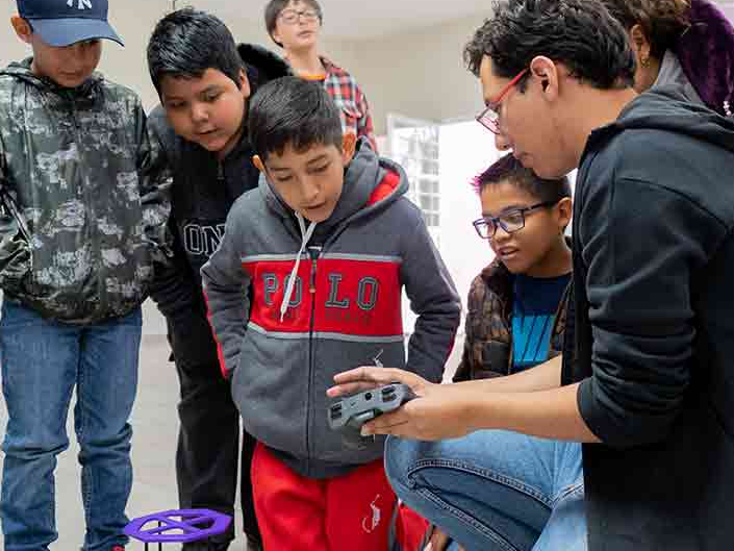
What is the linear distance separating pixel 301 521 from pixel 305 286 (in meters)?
0.42

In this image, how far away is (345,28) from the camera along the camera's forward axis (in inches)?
303

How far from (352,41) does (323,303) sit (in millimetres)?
7045

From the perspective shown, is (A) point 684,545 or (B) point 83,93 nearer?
(A) point 684,545

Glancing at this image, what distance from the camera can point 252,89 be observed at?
5.91 ft

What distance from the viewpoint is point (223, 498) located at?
72.2 inches

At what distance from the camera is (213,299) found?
62.9 inches

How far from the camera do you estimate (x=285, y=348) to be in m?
1.47

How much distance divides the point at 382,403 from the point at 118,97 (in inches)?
40.9

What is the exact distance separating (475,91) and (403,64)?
984mm

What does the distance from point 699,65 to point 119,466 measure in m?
1.29

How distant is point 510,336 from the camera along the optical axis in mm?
1502

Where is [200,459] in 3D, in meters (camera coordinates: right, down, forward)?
(-0.36, 0.40, 1.83)

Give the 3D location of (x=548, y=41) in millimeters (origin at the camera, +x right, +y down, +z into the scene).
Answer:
(206, -267, 943)

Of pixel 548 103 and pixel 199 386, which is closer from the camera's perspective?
pixel 548 103

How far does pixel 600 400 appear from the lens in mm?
834

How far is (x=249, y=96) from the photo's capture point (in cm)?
176

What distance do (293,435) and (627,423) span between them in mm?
746

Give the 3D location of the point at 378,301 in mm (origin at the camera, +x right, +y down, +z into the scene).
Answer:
(21, 46, 1477)

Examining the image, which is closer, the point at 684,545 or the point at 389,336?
the point at 684,545

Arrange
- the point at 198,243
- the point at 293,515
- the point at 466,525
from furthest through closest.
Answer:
1. the point at 198,243
2. the point at 293,515
3. the point at 466,525

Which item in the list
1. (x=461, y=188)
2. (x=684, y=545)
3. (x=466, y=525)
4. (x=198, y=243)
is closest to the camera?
(x=684, y=545)

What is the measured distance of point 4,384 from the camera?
1572mm
